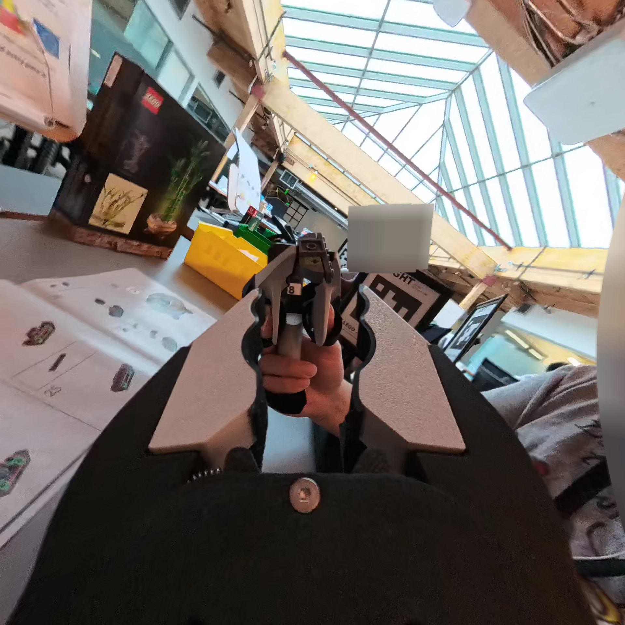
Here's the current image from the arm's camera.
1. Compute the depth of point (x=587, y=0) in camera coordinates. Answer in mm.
1747 millimeters.
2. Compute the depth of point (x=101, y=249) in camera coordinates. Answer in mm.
434 millimeters.
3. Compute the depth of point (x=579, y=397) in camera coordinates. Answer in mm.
325 millimeters.
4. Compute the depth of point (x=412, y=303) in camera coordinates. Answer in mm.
737 millimeters.
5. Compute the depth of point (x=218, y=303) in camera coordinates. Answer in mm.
551 millimeters.
